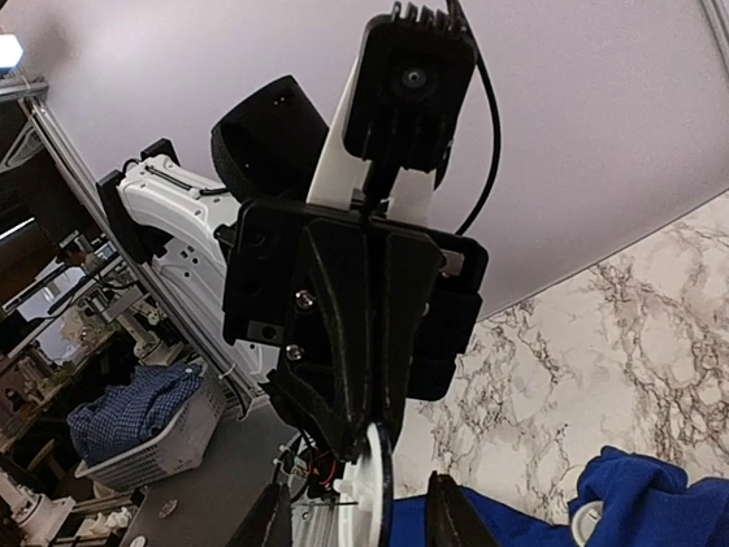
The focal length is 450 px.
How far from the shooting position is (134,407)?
673 millimetres

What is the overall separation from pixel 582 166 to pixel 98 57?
78.4cm

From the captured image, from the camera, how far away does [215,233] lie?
12.34 inches

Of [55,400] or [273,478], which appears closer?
[273,478]

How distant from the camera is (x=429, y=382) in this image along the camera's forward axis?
18.1cm

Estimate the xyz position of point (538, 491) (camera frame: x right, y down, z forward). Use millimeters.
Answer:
(158, 195, 350)

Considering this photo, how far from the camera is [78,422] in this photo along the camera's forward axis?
2.153 ft

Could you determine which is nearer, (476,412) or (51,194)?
(476,412)

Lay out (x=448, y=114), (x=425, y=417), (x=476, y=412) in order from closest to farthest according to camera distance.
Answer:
(x=448, y=114) < (x=476, y=412) < (x=425, y=417)

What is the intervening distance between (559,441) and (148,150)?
1.659ft

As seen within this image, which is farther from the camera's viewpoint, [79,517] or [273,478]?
[79,517]

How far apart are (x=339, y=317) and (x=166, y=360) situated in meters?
1.30

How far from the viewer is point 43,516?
0.71m

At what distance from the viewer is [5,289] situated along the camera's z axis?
3.45 meters

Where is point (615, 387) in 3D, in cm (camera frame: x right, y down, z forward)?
(25.4, 11.4, 39.4)

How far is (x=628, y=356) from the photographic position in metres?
0.41

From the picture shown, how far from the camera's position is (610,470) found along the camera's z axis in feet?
0.74

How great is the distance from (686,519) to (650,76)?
0.62 metres

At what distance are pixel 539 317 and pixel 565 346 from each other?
0.262 ft

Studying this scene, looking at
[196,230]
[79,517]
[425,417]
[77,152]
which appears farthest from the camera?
[79,517]

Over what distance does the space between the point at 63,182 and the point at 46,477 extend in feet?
6.51

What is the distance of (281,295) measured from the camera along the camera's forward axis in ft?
0.57

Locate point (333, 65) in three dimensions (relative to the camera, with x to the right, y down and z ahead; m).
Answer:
(-0.042, -0.288, 0.575)
